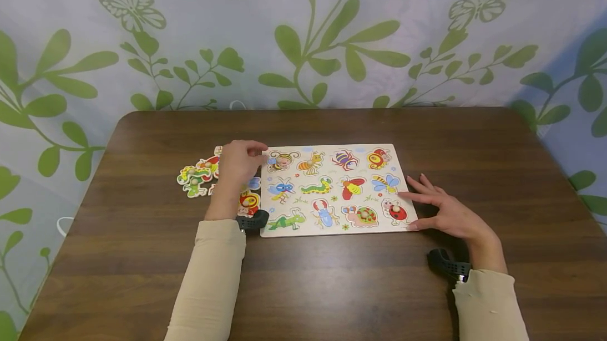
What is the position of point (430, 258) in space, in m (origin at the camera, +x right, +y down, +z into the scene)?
(0.223, 0.172, 0.459)

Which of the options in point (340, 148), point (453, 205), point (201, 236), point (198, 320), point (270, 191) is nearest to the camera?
point (198, 320)

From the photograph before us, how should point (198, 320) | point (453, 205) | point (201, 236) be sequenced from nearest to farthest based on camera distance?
point (198, 320)
point (201, 236)
point (453, 205)

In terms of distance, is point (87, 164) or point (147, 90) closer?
point (87, 164)

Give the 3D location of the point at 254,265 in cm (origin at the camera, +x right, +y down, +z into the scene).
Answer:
(-8.3, 17.9, 43.8)

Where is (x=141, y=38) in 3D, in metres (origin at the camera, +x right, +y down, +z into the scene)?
(-0.313, -0.284, 0.500)

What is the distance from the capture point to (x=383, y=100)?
2.159 feet

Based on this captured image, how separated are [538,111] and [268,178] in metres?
0.68

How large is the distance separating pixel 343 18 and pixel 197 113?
41.5 cm

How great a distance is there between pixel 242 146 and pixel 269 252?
0.22 m

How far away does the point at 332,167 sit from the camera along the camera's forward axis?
560mm

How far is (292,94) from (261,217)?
13.60 inches

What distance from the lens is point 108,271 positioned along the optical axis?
0.42m

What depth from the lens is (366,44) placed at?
51.1 centimetres

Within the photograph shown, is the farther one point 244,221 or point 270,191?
point 270,191

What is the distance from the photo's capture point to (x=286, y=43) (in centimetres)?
50.8

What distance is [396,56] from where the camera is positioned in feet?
1.75

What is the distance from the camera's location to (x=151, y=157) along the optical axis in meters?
0.56

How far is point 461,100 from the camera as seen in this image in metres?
0.68

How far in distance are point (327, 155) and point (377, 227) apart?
0.20 m

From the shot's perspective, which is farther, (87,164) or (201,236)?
(87,164)

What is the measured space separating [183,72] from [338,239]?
1.658ft

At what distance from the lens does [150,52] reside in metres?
0.53
